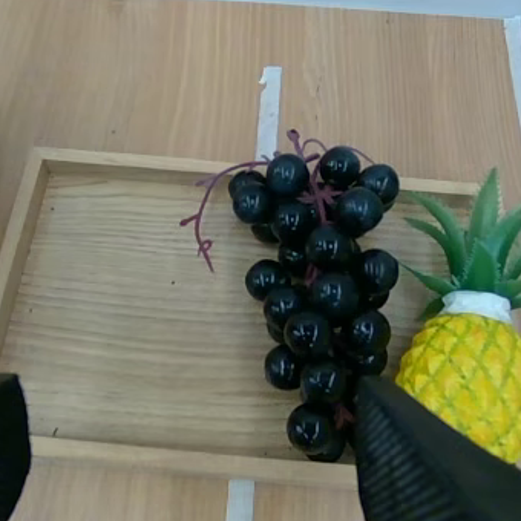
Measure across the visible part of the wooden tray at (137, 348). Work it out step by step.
True span ≈ 16.0 cm
Edge pixels: (155, 470), (185, 160)
Span in pixels = √((185 − 155)² + (470 − 160)²) = 311 px
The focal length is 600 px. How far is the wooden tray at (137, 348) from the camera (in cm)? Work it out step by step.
Distance = focal length × true span ÷ span in pixels = 600 × 16.0 ÷ 311 = 30.9 cm
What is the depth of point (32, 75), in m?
0.383
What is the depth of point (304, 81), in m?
0.385
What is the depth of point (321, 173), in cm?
30.1
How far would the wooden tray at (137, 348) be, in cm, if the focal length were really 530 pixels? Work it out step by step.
Distance = focal length × true span ÷ span in pixels = 530 × 16.0 ÷ 311 = 27.3 cm
